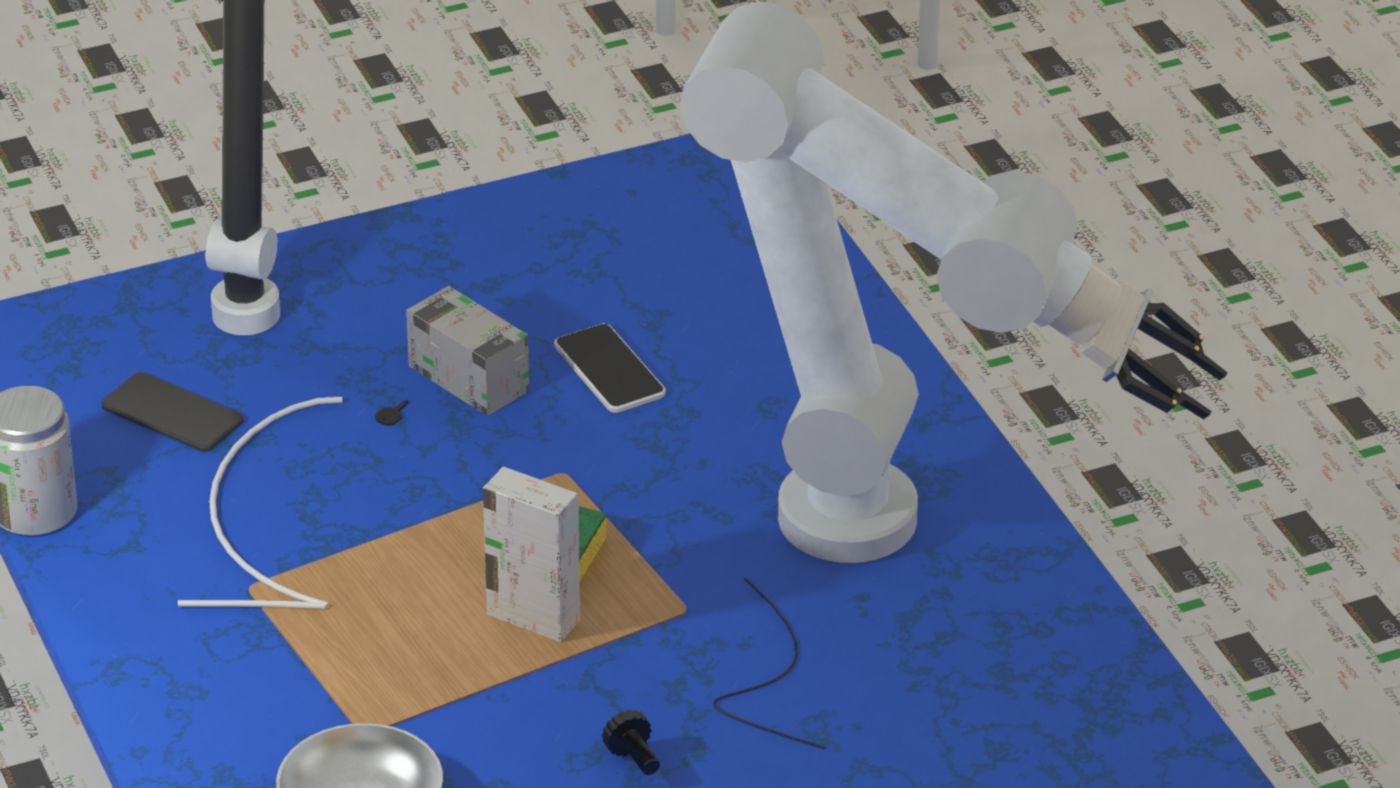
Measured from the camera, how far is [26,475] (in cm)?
471.1

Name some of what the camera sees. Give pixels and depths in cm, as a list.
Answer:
- box (468,350): 489.5 cm
- jar (35,462): 470.3 cm

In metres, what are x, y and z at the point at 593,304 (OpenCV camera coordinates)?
(-0.117, -0.098, 5.084)

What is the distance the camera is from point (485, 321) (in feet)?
16.18

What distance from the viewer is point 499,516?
457.6 centimetres

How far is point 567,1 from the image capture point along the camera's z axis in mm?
6671

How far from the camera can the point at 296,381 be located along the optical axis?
16.316 ft

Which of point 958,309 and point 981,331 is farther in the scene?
point 981,331

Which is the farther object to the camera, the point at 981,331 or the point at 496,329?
the point at 981,331

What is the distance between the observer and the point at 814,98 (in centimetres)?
445.7

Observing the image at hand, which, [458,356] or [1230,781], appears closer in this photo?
[1230,781]

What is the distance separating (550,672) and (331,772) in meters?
0.26

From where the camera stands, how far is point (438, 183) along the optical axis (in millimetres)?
6313

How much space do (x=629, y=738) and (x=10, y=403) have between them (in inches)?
29.61

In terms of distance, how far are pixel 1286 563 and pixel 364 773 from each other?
1.60 m

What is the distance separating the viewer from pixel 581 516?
4.74m

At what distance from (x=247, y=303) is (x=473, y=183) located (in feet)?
4.32

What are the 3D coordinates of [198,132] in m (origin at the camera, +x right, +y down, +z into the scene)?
(-0.694, -0.362, 6.407)
